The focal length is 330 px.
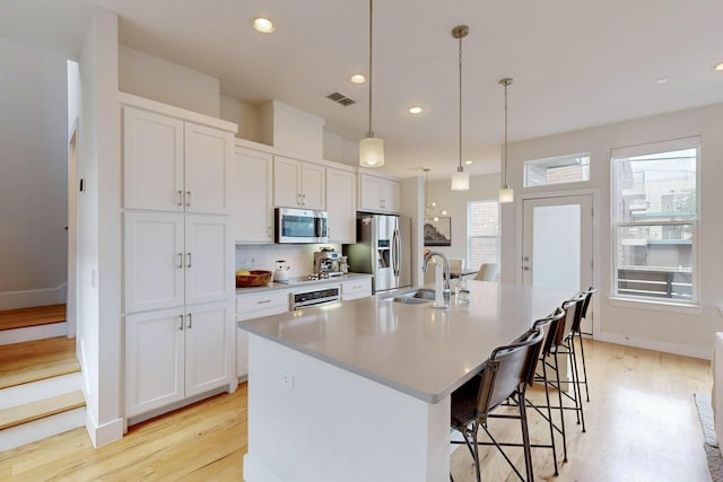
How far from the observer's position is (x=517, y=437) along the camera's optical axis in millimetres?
2230

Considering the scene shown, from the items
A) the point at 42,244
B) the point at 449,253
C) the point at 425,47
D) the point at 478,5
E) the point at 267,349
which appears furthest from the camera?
the point at 449,253

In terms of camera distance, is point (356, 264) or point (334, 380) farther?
point (356, 264)

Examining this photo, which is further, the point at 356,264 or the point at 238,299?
the point at 356,264

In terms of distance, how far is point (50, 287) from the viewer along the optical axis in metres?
4.23

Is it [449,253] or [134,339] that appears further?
[449,253]

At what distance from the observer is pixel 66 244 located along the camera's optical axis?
4.38 m

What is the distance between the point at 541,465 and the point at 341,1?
10.4 ft

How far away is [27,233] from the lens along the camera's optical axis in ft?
13.5

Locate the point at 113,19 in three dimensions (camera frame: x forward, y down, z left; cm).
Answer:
(222, -151, 169)

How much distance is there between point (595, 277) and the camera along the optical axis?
4516 mm

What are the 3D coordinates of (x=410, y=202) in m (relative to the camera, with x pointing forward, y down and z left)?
(5.15, -0.61, -0.78)

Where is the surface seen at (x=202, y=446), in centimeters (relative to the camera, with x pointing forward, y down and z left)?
(214, 136, 105)

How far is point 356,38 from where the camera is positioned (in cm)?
254

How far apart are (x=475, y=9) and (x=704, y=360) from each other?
15.2 ft

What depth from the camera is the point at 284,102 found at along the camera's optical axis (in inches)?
146

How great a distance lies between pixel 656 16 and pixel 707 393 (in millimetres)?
3167

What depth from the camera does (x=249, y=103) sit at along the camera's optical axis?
3750mm

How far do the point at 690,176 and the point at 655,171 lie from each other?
0.34m

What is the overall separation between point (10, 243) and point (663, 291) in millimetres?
8215

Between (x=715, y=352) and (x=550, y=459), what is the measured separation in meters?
1.44

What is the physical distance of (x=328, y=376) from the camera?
141cm

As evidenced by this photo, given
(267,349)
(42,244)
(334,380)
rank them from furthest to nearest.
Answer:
(42,244)
(267,349)
(334,380)
